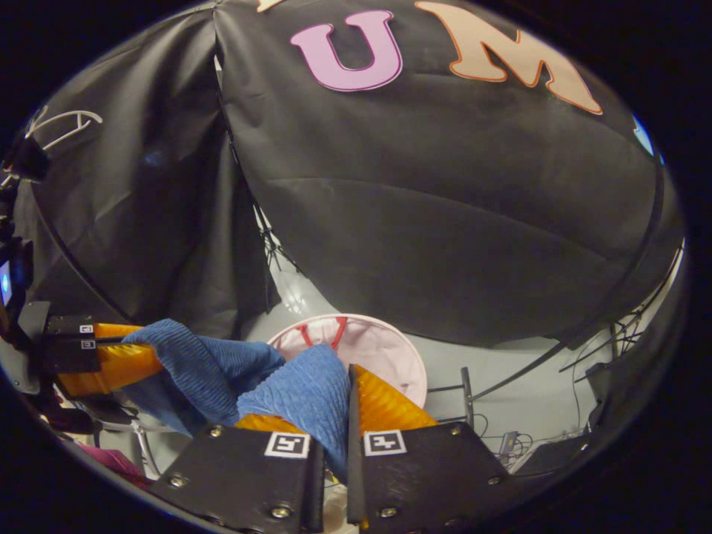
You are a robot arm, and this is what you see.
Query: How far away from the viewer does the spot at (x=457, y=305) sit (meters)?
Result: The camera is 0.638 meters from the spot at (x=457, y=305).
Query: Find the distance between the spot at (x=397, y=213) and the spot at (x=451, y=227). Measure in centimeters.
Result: That's roughly 13.5 centimeters.
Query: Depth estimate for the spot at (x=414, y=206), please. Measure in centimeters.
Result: It's 52.2 centimeters away.
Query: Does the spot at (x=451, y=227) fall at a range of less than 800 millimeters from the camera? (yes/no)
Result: Yes
